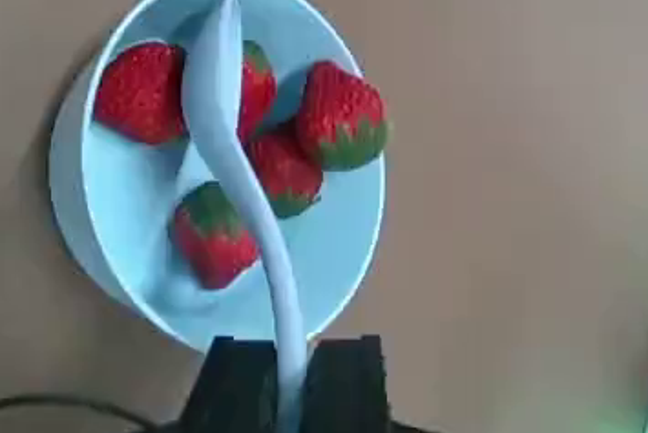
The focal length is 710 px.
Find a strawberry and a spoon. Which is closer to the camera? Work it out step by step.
Strawberry: at (342, 128), depth ~ 23.4 cm
Spoon: at (212, 79), depth ~ 20.8 cm
Depths: 20.8 < 23.4
Closer: spoon
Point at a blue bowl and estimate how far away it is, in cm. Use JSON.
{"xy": [110, 179], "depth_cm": 22.8}
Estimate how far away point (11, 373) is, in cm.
21.4
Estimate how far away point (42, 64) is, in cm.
22.3
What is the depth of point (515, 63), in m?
0.41
